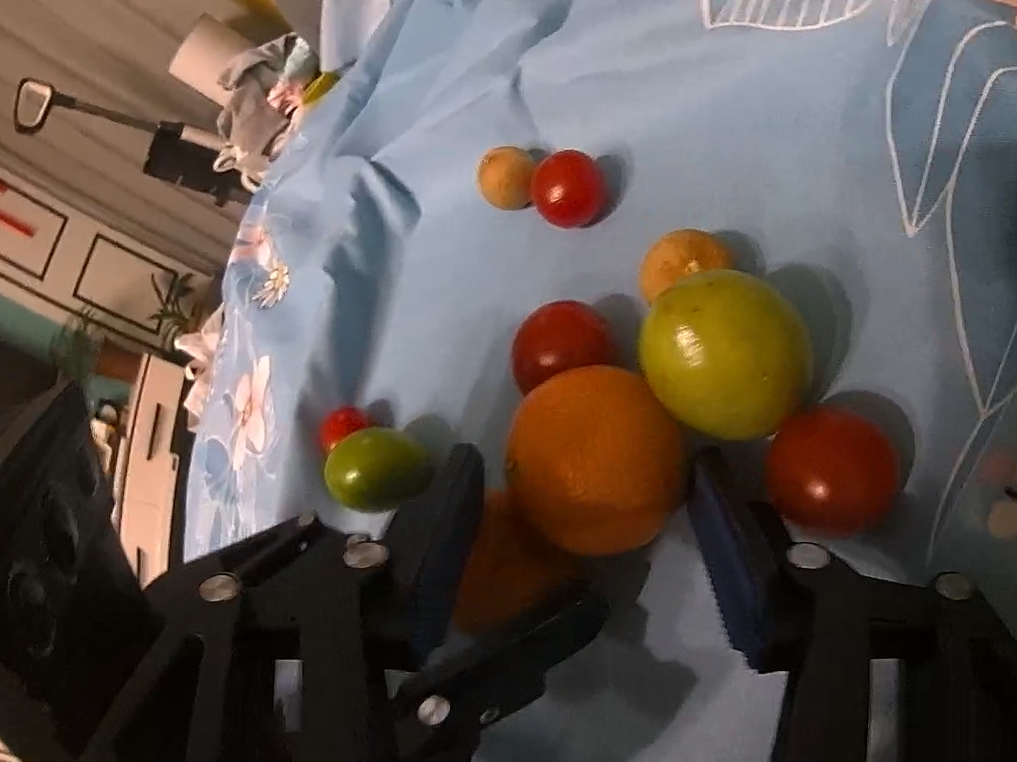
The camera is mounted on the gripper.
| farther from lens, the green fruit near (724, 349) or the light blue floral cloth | The light blue floral cloth |
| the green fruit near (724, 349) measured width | 3.5 cm |
